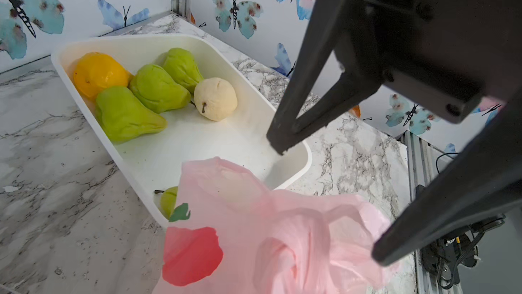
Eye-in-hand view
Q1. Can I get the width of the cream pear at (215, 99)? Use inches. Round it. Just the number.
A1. 3

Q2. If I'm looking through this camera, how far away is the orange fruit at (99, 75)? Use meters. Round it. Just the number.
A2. 0.34

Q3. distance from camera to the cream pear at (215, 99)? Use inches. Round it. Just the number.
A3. 16

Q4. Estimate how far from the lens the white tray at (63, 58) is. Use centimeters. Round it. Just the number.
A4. 33

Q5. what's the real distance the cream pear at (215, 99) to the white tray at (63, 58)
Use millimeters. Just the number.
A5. 204

